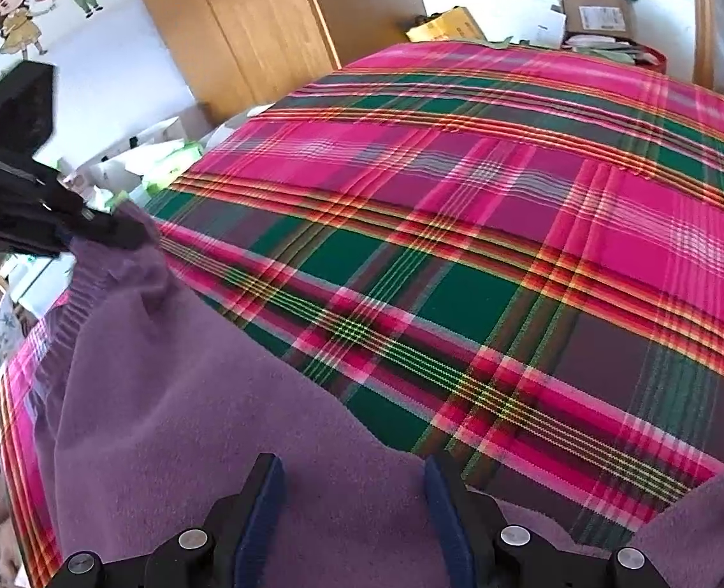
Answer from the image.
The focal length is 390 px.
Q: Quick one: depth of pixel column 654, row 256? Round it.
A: Roughly 16 centimeters
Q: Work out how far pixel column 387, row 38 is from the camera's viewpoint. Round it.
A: Roughly 110 centimeters
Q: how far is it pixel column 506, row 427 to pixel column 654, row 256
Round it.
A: Roughly 12 centimeters
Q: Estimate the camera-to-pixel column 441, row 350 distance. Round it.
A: Roughly 16 centimeters
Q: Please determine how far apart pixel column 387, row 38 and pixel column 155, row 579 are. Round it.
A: Roughly 139 centimeters
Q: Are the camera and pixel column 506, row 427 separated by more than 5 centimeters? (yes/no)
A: Yes
